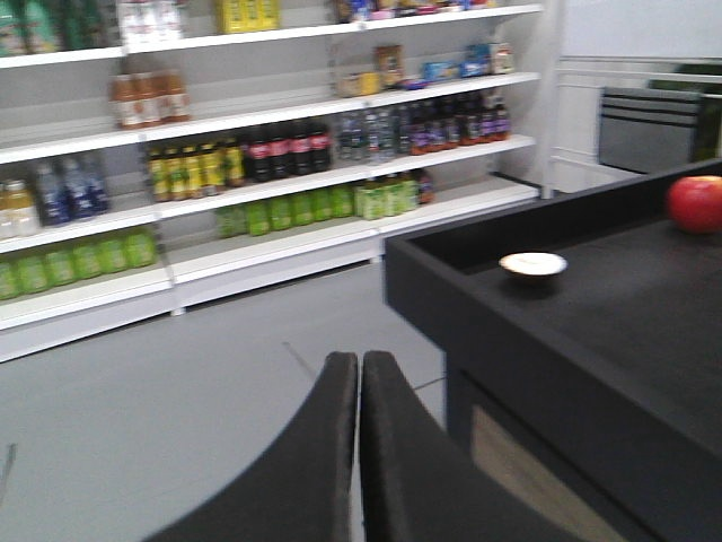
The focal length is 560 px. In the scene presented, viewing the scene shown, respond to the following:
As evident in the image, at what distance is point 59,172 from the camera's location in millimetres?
2180

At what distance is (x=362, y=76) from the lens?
99.42 inches

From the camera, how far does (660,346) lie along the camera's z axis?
597 millimetres

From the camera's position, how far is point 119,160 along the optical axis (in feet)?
7.967

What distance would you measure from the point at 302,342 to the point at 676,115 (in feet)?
5.003

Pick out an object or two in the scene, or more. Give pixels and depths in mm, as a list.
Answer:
- apple (695, 203): 832 mm

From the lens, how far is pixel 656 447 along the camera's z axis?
0.407m

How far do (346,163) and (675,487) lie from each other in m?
2.389

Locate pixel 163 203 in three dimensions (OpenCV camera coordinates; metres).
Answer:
(-0.804, -0.206, 2.314)

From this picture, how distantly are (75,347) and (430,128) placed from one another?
1.814 metres

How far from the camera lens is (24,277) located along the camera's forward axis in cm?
220.1

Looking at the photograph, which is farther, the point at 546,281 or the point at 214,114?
the point at 214,114

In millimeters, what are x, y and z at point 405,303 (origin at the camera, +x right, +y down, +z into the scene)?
(63, 65, 735)

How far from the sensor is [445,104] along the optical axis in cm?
278.9

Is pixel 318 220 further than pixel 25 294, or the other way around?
pixel 318 220

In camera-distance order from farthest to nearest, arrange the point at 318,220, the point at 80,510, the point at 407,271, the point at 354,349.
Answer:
1. the point at 318,220
2. the point at 354,349
3. the point at 80,510
4. the point at 407,271

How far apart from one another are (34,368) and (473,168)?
2370 millimetres

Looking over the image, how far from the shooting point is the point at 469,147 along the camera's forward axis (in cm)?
278.5
